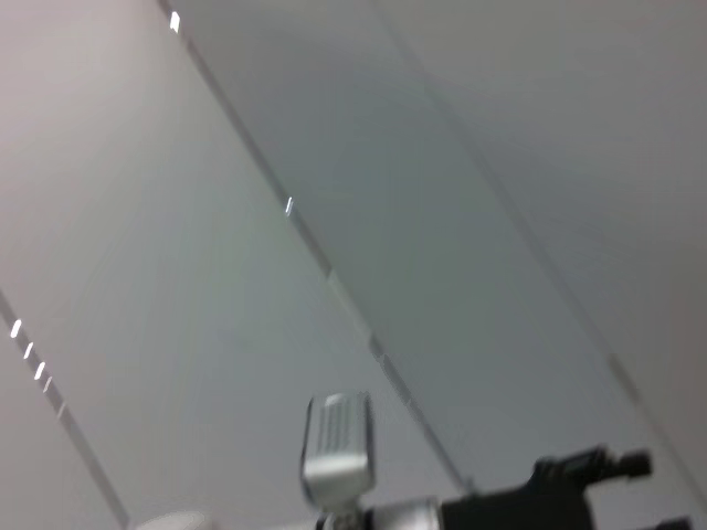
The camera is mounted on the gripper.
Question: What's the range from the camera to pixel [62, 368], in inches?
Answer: 32.2 in.

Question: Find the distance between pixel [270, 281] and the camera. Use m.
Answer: 0.897 m.

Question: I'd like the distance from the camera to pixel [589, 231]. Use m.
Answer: 0.552 m.

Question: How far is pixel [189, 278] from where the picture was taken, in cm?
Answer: 87.5 cm.

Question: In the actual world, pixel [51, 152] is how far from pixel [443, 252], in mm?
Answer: 519 mm.

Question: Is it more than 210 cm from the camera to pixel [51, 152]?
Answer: Nope.

